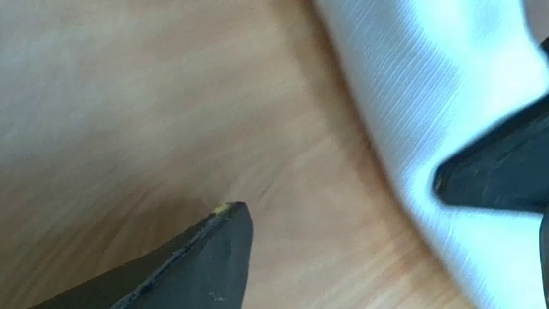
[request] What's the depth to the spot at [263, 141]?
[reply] Roughly 16.7 cm.
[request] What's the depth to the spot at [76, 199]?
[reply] Roughly 13.7 cm.
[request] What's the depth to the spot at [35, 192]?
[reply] Roughly 13.2 cm.
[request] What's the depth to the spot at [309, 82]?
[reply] Roughly 17.5 cm.
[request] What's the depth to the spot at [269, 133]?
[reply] Roughly 16.8 cm.
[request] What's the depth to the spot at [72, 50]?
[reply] Roughly 13.3 cm.
